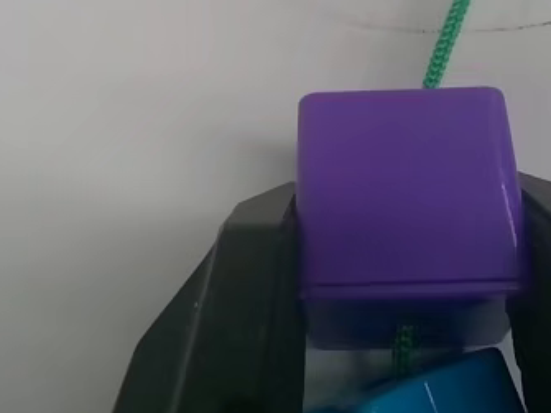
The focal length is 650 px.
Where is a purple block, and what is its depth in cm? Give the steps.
Position in the image: (408, 190)
Endpoints: (406, 91), (415, 328)
Apparent size = √((415 - 406)² + (328 - 91)²) = 237 px
Real size ≈ 3.1 cm
Distance from the camera = focal length × real size / apparent size = 650 × 3.1 / 237 = 8.5 cm
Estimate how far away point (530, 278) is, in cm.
7.6
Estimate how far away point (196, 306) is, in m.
0.066
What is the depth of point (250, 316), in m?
0.064
